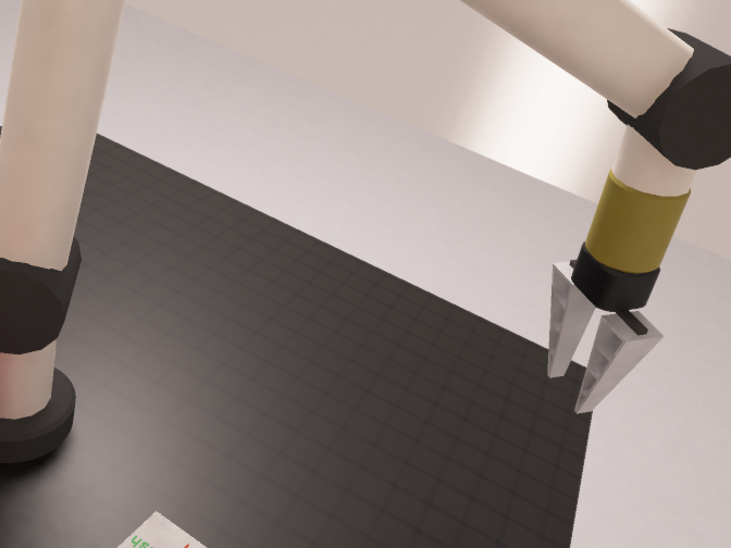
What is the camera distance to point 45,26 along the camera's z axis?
0.44m

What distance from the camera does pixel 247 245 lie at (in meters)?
1.03

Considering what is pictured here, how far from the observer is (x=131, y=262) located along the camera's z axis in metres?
0.91

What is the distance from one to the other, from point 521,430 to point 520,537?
0.547 feet

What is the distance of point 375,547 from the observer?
659 mm

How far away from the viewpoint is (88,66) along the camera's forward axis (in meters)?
0.46

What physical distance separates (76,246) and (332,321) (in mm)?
406

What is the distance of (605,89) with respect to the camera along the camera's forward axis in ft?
1.76

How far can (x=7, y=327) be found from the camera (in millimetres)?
536

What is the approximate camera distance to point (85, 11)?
43.5 cm

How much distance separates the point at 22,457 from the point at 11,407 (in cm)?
4.6

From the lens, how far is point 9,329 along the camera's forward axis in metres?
0.54

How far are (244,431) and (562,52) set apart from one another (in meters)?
0.46

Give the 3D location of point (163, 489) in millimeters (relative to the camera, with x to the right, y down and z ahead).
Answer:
(-182, 195, 637)

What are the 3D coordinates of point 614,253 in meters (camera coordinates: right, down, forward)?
(0.210, -0.017, 0.622)

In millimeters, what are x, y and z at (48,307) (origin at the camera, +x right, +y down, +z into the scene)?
(-242, 25, 532)

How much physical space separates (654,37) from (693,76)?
1.52 inches
